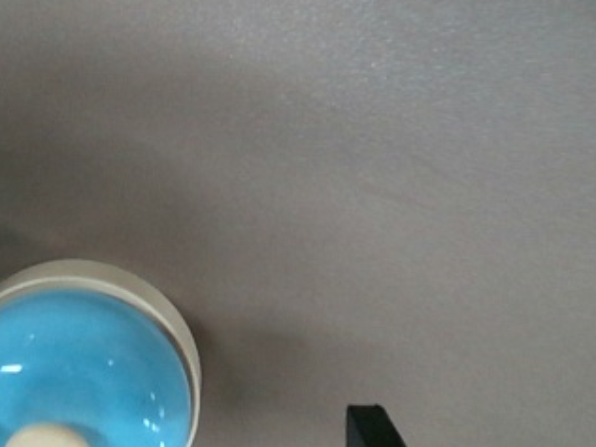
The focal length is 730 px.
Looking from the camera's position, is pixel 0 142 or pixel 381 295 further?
pixel 381 295

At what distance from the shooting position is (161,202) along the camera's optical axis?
0.18 metres

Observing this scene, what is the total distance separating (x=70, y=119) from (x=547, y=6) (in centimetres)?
11.8

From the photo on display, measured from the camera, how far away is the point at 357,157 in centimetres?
18.3

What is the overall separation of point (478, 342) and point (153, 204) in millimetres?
90

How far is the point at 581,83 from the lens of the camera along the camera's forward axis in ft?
0.61

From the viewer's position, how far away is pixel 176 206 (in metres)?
0.18

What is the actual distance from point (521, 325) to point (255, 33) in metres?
0.10

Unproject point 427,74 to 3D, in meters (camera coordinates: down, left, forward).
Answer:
(-0.036, -0.031, 0.180)

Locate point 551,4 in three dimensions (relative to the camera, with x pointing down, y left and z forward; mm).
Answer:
(-52, -60, 181)

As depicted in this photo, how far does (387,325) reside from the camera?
0.636 ft

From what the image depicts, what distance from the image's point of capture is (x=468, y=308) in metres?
0.20

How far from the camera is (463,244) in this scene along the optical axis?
0.19 m

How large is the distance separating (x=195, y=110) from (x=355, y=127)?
0.04m

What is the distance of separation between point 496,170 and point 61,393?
4.55 inches

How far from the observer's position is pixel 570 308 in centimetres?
19.9

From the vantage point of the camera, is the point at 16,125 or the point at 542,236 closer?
the point at 16,125

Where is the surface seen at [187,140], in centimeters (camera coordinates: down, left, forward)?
(-2.0, 2.7, 17.6)

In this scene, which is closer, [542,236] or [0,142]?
[0,142]

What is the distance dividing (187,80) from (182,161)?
2.0 centimetres

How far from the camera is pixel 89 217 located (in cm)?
17.7
